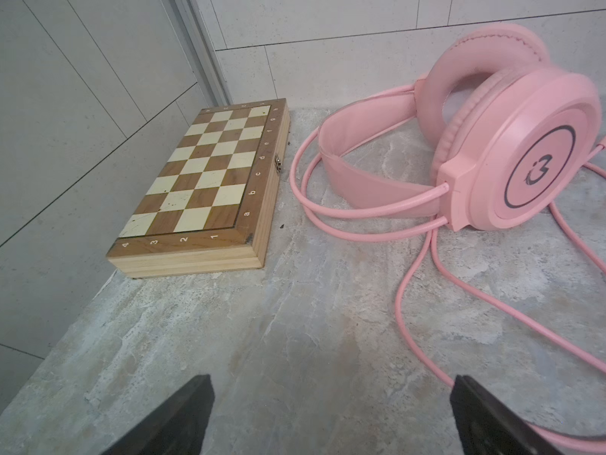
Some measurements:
- to get to the pink headphones near (514, 146), which way does the gripper go and how far on each axis
[m]
= 0.105 to the right, then 0.069 up, then 0.087 forward
- I'm trying to aim at the wooden chessboard near (198, 225) — tell me the sideways and up/down shift. [m]
= 0.108 to the left, then 0.005 up
- Report the distance the wooden chessboard near (198, 225) lies ahead of the fingertips along the gripper's heading. [m] Just the number.
= 0.134
